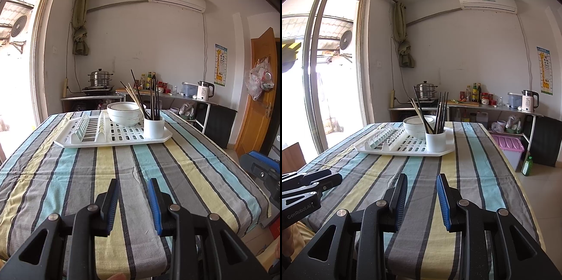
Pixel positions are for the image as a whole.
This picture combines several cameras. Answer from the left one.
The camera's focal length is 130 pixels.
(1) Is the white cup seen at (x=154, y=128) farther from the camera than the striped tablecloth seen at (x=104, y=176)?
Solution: yes
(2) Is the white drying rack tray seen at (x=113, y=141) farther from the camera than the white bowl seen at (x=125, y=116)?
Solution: no
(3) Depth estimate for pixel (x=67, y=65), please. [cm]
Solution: Approximately 125.2 centimeters.
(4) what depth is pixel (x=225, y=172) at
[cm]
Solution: I'd estimate 30.3 centimeters.
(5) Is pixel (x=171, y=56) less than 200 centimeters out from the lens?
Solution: yes
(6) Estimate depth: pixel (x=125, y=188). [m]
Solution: It's 0.241 meters away.
